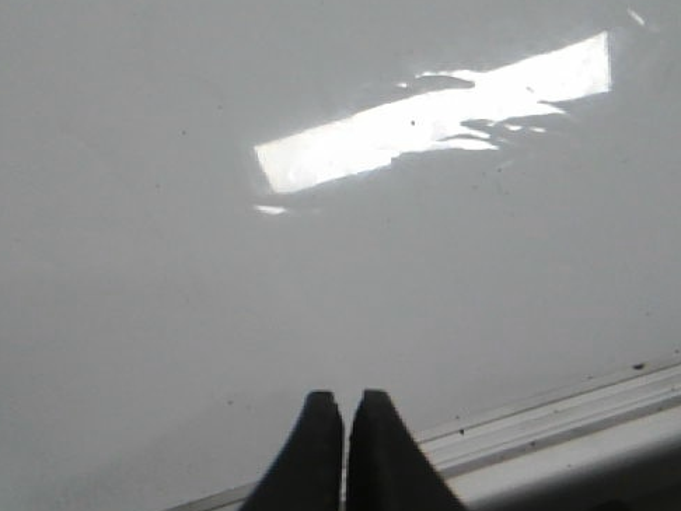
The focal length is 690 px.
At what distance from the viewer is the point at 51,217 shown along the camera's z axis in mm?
169

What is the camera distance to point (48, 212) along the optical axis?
16.9 centimetres

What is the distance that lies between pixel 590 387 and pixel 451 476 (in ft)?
0.13

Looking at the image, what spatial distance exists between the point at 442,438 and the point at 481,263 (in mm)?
42

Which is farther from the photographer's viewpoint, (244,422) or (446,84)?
(446,84)

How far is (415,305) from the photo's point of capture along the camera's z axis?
16.0 cm

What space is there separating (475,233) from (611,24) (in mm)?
71

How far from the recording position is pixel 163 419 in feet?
0.50

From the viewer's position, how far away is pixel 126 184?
0.17m

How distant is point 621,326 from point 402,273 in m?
0.05

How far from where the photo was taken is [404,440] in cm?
9.5

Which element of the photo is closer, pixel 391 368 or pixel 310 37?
pixel 391 368

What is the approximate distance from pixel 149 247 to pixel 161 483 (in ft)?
0.18

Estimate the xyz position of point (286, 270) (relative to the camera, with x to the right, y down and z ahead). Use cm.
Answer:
(-1.3, 0.4, 16.2)

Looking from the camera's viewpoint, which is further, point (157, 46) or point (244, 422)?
point (157, 46)

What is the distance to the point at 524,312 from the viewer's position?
15.9 cm

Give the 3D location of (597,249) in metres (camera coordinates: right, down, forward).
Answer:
(0.061, -0.001, 0.164)

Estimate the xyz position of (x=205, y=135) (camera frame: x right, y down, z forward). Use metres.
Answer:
(-0.034, -0.030, 0.174)

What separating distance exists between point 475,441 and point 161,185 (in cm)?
9.5

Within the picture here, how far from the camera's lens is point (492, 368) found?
6.13 inches

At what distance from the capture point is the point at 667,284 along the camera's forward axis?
16.2cm
